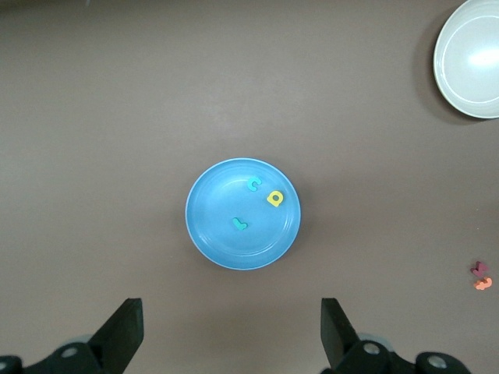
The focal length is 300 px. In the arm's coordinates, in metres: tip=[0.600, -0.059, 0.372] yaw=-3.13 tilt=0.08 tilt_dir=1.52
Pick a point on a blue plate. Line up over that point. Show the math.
Blue plate: pixel (219, 202)
Going straight down, the gripper lands at: (247, 189)
Offset right in the image ~ -0.049 m
Offset up in the image ~ -0.022 m
Image right, in the arm's axes = (cos(yaw), sin(yaw)) = (cos(-3.13), sin(-3.13)) = (-1.000, -0.012)
Image up, in the arm's axes = (-sin(yaw), cos(yaw)) = (0.012, -1.000)
Move = offset right * image right + offset up * image up = -0.049 * (-1.000, -0.012) + (-0.022) * (0.012, -1.000) = (0.049, 0.023) m
Target = tip + move = (0.600, -0.059) + (0.049, 0.023) = (0.649, -0.036) m
Distance to move = sqrt(0.049**2 + 0.023**2) = 0.054 m
Lined up to begin with (within 0.02 m)? 0.054 >= 0.02, so no
